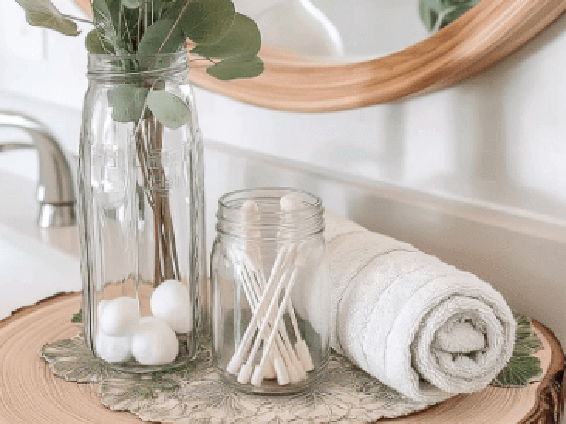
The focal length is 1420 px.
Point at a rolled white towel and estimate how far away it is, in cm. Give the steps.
Location: (413, 316)
Edges: (327, 242), (497, 373)
Apparent size = sqrt((497 - 327)**2 + (373 - 242)**2) = 215 px
True size ~ 11.3 cm
Distance from the camera = focal length * true size / apparent size = 1420 * 11.3 / 215 = 74.6 cm
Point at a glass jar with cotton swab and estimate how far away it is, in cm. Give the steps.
Location: (271, 291)
Edges: (269, 189), (271, 392)
Apparent size = sqrt((271 - 269)**2 + (392 - 189)**2) = 203 px
True size ~ 11.1 cm
Distance from the camera = focal length * true size / apparent size = 1420 * 11.1 / 203 = 77.6 cm
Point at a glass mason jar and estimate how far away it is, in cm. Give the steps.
Location: (141, 215)
Edges: (135, 58), (147, 367)
Apparent size = sqrt((147 - 135)**2 + (367 - 58)**2) = 309 px
True size ~ 17.8 cm
Distance from the camera = focal length * true size / apparent size = 1420 * 17.8 / 309 = 81.8 cm
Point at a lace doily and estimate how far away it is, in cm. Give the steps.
Location: (229, 404)
Edges: (53, 373), (430, 404)
Apparent size = sqrt((430 - 53)**2 + (404 - 373)**2) = 378 px
True size ~ 20.5 cm
Distance from the camera = focal length * true size / apparent size = 1420 * 20.5 / 378 = 77.0 cm
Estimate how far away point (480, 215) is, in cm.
88.9
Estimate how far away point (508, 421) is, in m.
0.731
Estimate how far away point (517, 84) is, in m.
0.871
